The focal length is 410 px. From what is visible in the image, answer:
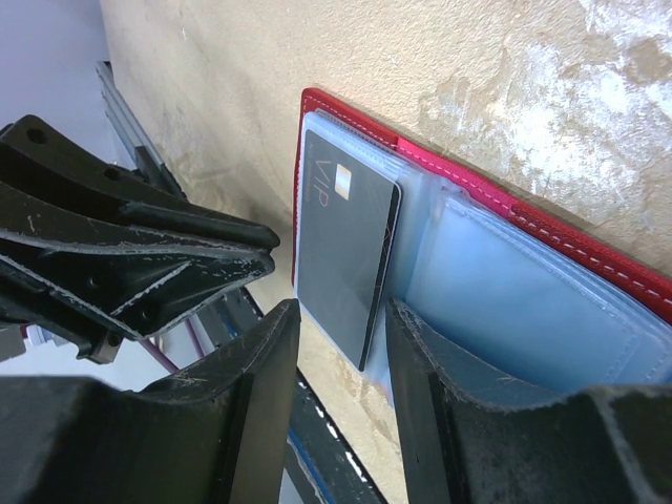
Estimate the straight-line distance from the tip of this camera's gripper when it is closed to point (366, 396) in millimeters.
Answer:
68

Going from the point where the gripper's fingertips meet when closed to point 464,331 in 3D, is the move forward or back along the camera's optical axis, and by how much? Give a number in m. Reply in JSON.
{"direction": "back", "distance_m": 0.028}

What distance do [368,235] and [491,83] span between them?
60mm

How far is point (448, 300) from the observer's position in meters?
0.12

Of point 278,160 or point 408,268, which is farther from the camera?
point 278,160

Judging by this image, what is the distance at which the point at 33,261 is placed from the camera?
0.543ft

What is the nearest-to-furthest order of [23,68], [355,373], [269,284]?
[355,373]
[269,284]
[23,68]

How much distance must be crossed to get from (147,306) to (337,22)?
0.495 feet

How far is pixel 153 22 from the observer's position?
0.31 meters

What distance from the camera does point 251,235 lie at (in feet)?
0.64

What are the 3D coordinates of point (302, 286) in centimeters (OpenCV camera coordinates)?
(-1.9, 1.3, 19.4)

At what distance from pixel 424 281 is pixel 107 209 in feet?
0.49

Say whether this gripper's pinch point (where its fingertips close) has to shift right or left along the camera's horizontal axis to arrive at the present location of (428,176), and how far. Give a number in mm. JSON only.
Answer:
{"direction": "right", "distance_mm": 26}

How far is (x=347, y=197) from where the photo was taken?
14.5 cm

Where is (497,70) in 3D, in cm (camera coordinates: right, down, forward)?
(3.7, -4.5, 9.9)

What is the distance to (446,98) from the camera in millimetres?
113

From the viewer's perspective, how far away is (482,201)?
10.9 cm

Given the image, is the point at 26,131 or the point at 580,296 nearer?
the point at 580,296

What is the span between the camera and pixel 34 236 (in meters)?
0.15

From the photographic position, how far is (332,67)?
0.15m

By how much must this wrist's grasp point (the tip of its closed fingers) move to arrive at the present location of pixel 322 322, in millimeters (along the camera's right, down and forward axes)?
(-8, 11, 39)

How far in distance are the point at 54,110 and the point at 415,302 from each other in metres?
0.61

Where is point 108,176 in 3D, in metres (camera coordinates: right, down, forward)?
(-0.109, -0.038, 0.190)

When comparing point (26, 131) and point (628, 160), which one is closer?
point (628, 160)

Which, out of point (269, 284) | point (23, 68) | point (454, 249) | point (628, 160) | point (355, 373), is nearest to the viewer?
point (628, 160)

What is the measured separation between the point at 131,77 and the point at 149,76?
7.9cm

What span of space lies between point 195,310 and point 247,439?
0.14m
